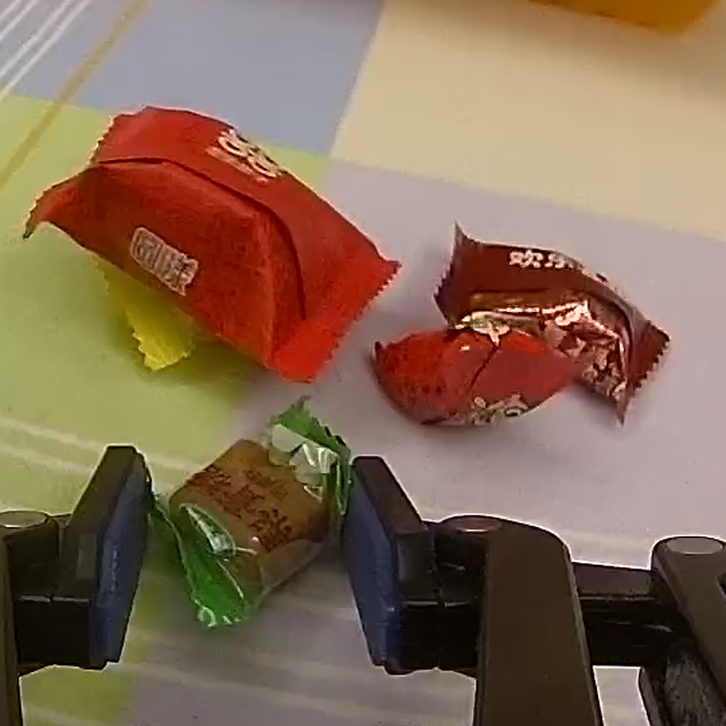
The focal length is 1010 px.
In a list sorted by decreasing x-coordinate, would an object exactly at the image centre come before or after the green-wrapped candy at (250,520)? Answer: before
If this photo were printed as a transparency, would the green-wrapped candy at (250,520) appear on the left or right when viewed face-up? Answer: left
